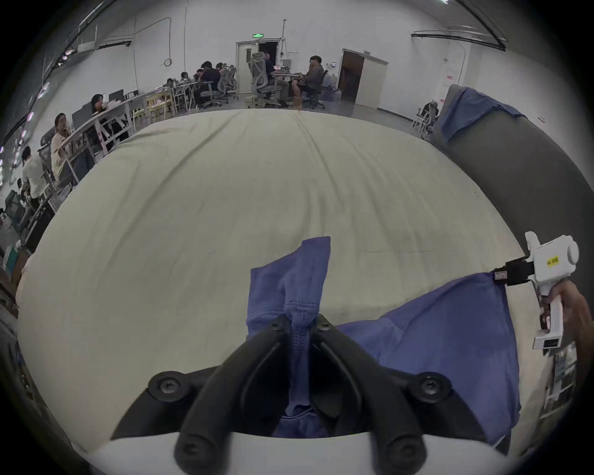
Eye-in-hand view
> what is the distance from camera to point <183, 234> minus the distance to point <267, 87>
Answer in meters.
-2.261
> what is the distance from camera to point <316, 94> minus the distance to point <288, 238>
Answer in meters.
2.835
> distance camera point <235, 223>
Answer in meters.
0.262
